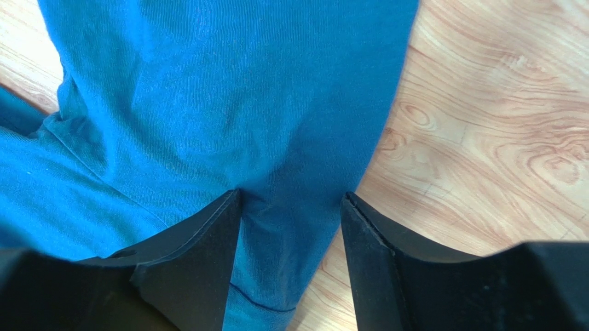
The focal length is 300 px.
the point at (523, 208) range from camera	14.6cm.
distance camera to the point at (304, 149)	14.7cm.
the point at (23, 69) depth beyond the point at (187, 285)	7.7cm.
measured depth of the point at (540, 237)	14.9cm.
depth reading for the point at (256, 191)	15.4cm.
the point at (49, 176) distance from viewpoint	16.0cm.
